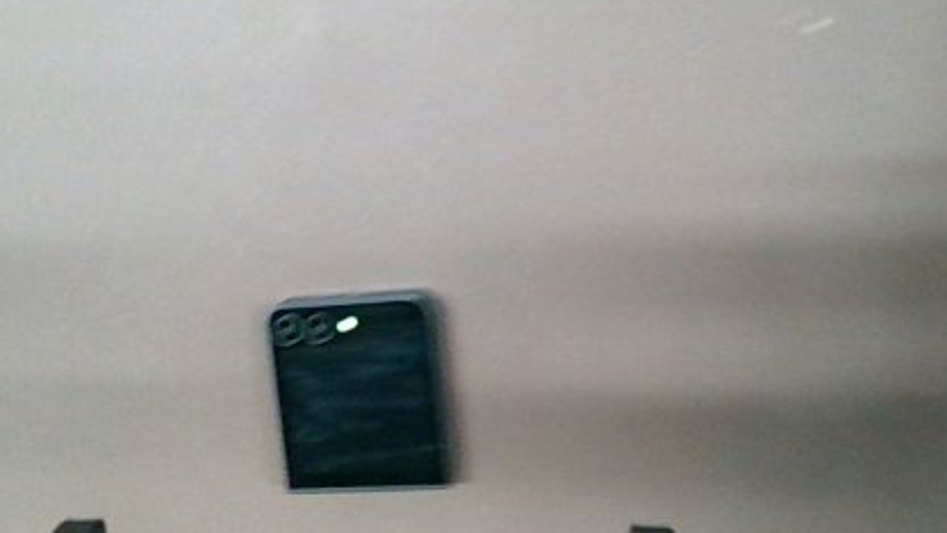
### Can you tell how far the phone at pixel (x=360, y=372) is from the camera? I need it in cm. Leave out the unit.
37.8

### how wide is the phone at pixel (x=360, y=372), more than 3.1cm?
yes

